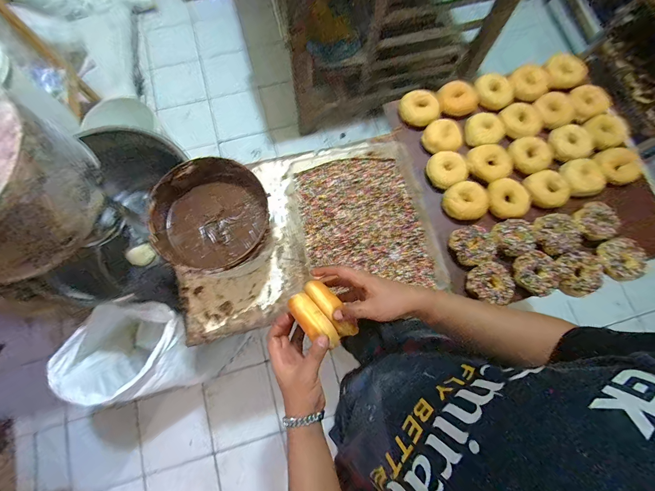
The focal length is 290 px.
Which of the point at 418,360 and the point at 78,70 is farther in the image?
the point at 78,70

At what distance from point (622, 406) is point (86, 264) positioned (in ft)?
4.022

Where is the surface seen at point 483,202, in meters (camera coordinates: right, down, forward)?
(0.367, -0.101, 0.681)

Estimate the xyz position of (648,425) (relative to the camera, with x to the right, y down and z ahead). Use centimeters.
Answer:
(19.1, 10.7, 17.2)

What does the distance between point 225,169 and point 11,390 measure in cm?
180.2

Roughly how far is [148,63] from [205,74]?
0.369 metres

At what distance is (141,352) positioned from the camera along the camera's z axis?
1055mm

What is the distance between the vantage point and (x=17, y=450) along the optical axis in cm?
130.7

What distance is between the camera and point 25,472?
4.215 feet

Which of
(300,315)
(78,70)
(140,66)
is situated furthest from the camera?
(140,66)

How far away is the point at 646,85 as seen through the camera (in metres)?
1.500

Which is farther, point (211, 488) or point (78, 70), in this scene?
point (78, 70)

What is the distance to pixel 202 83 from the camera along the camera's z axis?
1.895 metres

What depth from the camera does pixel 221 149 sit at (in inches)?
68.31

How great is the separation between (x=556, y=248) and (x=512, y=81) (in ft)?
1.623

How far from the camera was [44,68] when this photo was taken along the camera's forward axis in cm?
130.3

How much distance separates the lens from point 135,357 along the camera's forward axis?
1.031 meters

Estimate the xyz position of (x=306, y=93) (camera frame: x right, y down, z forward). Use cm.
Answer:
(-11.1, -81.1, 153.9)

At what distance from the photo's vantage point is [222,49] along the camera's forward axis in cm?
201.9

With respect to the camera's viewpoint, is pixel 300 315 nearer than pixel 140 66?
Yes

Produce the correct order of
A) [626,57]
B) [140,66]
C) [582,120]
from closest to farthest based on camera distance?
[582,120]
[626,57]
[140,66]

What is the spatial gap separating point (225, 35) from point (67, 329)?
83.73 inches

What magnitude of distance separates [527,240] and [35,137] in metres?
1.057
